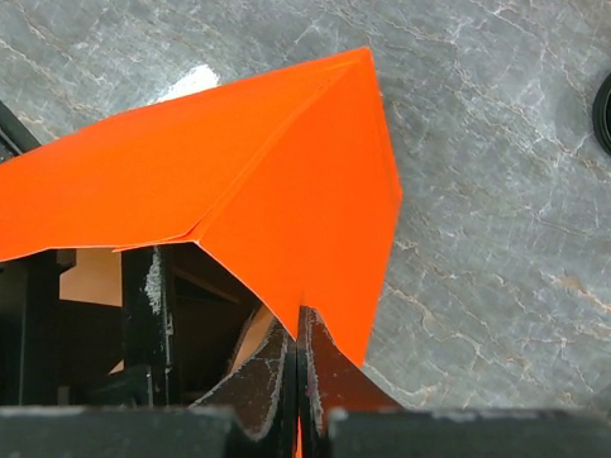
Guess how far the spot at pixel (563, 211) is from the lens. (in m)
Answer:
0.444
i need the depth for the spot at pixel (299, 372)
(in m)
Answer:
0.097
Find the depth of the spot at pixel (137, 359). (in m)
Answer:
0.140
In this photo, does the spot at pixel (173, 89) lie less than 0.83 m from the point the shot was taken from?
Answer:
Yep.
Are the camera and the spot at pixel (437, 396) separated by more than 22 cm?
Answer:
Yep.
